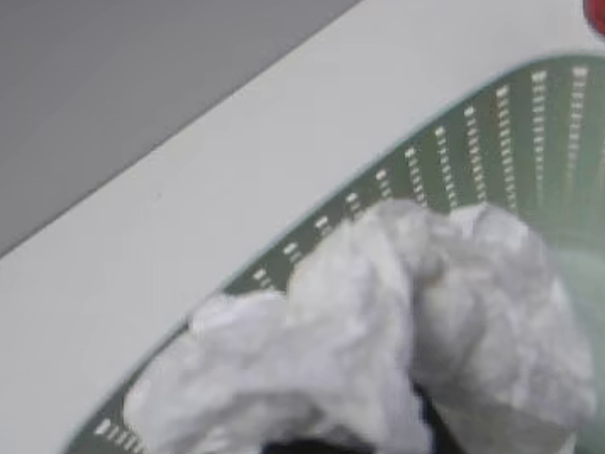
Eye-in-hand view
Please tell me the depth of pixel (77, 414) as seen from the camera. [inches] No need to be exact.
13 inches
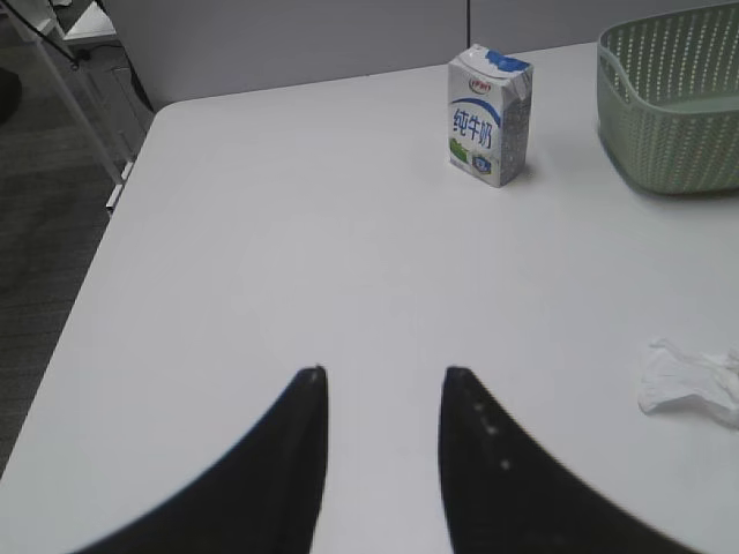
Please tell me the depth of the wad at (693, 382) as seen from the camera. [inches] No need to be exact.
14 inches
